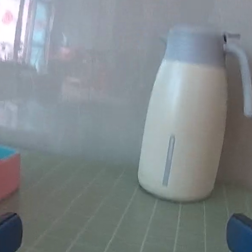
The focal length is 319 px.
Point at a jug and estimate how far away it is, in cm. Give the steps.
Pixel: (186, 124)
Endpoints: (173, 200), (222, 32)
Apparent size = sqrt((222 - 173)^2 + (200 - 32)^2) = 175 px
Real size ≈ 26.0 cm
Depth = focal length * real size / apparent size = 319 * 26.0 / 175 = 47.4 cm
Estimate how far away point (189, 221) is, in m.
0.415
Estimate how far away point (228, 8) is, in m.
0.522
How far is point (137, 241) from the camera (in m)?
0.354
